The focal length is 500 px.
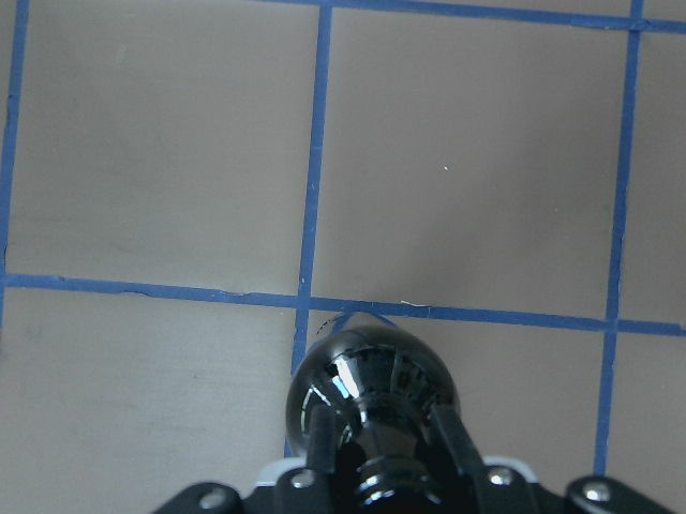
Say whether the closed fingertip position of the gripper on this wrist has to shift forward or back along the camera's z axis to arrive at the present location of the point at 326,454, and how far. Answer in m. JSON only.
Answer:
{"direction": "back", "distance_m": 0.033}

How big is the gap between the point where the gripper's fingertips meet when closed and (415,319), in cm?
23.2

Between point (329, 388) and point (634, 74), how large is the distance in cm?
36.5

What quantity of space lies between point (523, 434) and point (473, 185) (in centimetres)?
19.9

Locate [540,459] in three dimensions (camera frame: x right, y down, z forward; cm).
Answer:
(15.1, 16.0, 38.7)

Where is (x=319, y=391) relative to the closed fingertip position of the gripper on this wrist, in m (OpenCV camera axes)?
(-0.023, -0.006, 0.031)

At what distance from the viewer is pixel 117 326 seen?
1.279 ft

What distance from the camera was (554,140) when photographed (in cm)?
39.0

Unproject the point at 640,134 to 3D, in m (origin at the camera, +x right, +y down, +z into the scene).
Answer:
(0.231, -0.096, 0.390)

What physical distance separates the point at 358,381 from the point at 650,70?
36.8cm

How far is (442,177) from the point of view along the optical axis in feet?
1.28

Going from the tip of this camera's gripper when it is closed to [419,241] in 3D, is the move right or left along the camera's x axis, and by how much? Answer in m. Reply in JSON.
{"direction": "right", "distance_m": 0.045}

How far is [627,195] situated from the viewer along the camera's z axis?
0.39 metres

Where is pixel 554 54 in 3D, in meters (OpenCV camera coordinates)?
(0.164, -0.160, 0.391)

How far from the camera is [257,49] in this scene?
1.285ft

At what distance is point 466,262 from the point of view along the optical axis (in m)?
0.39

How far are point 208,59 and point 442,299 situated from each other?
0.26 meters

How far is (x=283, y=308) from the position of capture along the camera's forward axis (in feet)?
1.28

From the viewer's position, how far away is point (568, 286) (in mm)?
389

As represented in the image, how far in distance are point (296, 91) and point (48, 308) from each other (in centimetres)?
26.0

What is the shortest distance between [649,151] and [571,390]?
19.8 cm

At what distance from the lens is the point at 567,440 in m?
0.39
